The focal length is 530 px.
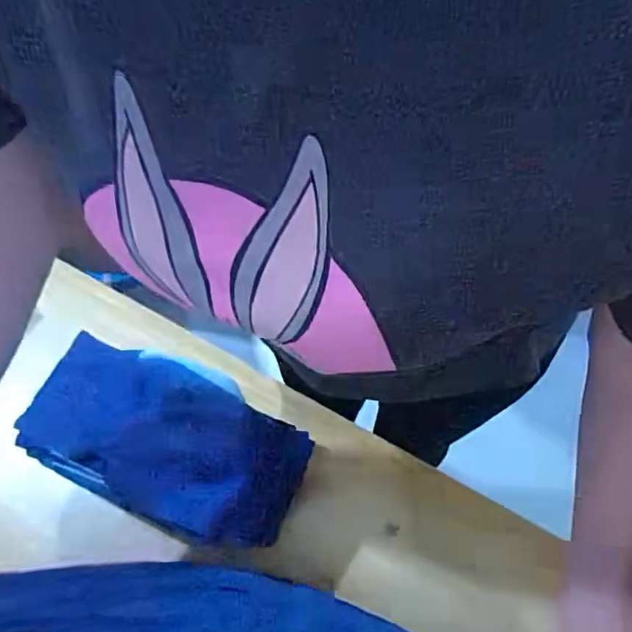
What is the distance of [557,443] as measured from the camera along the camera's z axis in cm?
56.4

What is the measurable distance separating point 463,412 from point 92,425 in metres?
0.421

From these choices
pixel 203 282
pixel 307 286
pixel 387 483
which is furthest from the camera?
pixel 387 483

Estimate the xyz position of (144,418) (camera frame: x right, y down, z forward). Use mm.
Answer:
(-181, 115, 568)

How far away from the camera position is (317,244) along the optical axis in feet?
0.718

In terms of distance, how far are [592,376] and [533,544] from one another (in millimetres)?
296

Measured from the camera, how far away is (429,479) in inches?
24.85

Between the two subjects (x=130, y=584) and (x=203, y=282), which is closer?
(x=203, y=282)

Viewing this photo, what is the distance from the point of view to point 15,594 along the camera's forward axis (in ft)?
1.650

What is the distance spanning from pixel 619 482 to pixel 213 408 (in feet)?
1.344

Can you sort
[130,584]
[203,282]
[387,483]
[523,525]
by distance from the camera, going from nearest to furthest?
[203,282] → [130,584] → [523,525] → [387,483]

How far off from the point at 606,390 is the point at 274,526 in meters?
0.376

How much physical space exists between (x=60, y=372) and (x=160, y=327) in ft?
0.576

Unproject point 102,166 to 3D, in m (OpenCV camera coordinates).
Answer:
(-0.085, -0.057, 0.233)

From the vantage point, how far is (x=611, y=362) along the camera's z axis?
0.348 meters

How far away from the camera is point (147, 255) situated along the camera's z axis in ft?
0.853

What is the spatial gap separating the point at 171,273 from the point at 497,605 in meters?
0.528

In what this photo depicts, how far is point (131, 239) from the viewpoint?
25.7 cm

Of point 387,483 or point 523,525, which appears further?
point 387,483

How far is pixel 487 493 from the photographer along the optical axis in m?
0.603

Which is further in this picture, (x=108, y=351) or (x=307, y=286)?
(x=108, y=351)

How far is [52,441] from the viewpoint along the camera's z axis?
1.794 feet

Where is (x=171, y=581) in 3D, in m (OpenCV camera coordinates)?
(-0.152, 0.285, 0.533)
